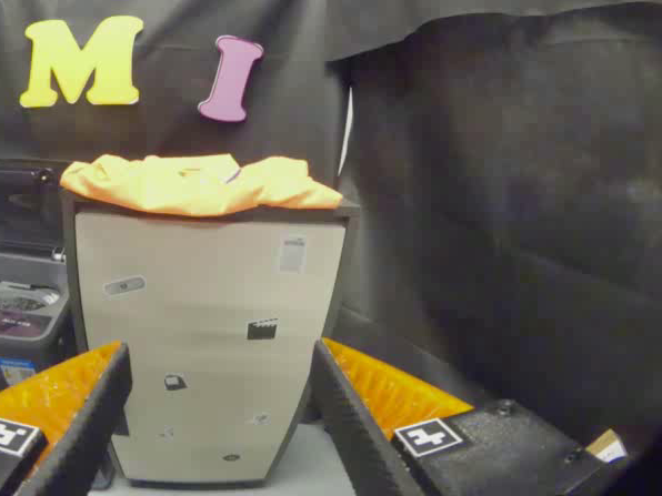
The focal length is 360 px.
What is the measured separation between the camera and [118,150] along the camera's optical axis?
82.3cm

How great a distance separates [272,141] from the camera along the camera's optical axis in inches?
39.13

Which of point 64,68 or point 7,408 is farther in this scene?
point 64,68

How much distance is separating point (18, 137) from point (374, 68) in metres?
1.037

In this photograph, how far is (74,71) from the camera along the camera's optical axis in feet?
2.193

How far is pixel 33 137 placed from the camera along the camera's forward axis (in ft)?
2.258

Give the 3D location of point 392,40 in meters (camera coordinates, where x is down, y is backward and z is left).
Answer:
(-0.502, -0.654, -0.172)

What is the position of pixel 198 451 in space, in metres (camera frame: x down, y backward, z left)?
(0.492, -0.584, 0.225)

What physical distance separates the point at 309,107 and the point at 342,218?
0.675 meters

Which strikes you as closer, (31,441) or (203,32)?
(31,441)

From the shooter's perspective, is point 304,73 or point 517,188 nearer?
point 517,188

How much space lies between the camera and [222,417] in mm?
552

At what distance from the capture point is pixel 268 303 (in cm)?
47.6

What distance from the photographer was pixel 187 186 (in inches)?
15.48

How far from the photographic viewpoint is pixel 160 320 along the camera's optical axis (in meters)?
0.427

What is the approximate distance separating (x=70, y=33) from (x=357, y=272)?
3.821ft

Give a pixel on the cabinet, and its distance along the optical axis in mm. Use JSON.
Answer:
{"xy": [208, 337], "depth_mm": 466}

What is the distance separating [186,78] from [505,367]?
112.2 cm
